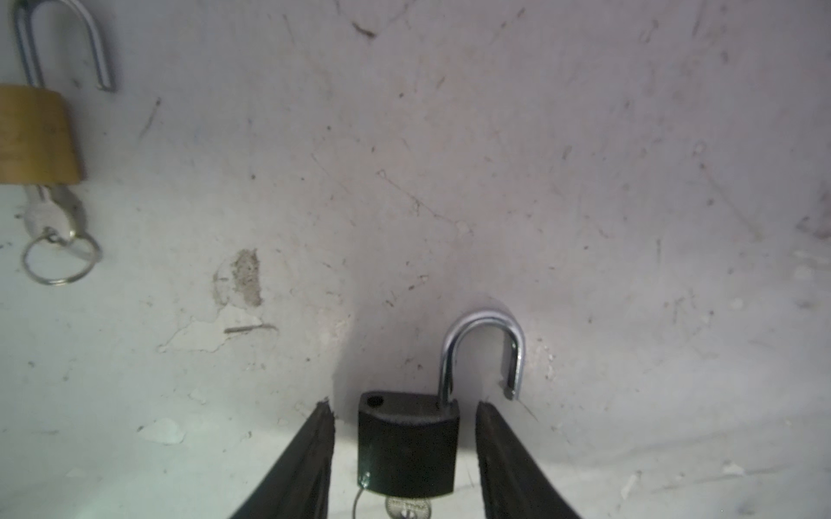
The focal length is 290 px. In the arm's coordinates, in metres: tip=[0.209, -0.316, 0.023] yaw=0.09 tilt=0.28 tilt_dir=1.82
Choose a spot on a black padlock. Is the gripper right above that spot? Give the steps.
Black padlock: at (407, 444)
Going straight down, the gripper lands at: (405, 424)
Offset right in the picture ≈ 0.001 m
Offset up in the picture ≈ -0.003 m
Picture right, in the arm's axes = (cos(yaw), sin(yaw)) = (cos(0.09), sin(0.09)) = (0.996, 0.090)
Picture up, in the arm's axes = (-sin(yaw), cos(yaw)) = (-0.090, 0.996)
Move = offset right × picture right + offset up × picture up = 0.001 × (0.996, 0.090) + (-0.003) × (-0.090, 0.996) = (0.001, -0.003) m
Target = tip + move = (0.209, -0.316) + (0.001, -0.003) = (0.210, -0.319) m
Distance to move = √(0.001² + (-0.003)²) = 0.003 m
Lined up (within 0.02 m)? 0.003 < 0.02, so yes
